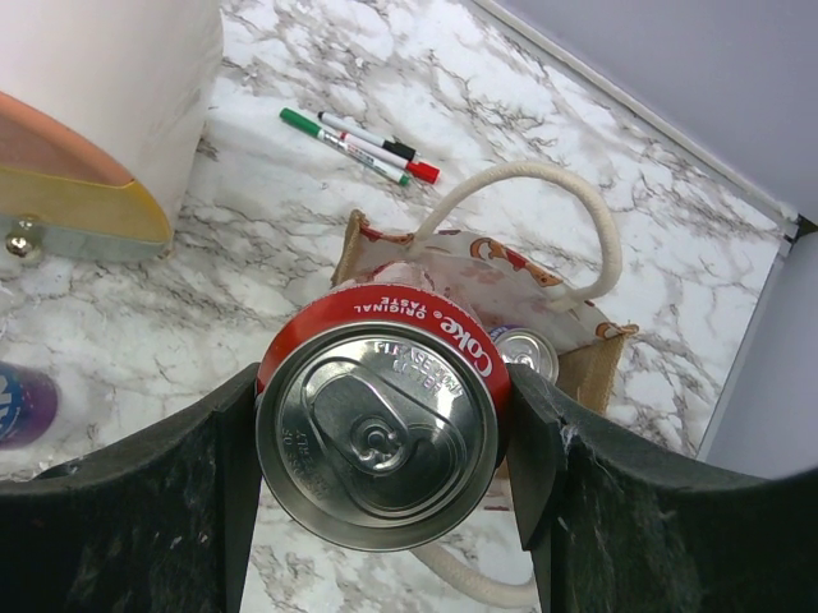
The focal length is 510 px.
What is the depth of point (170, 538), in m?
0.076
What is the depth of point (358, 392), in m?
0.111
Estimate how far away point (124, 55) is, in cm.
27.0
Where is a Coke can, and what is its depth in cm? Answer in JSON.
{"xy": [385, 388], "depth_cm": 11.2}
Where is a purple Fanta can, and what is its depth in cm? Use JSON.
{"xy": [27, 390], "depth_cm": 35.5}
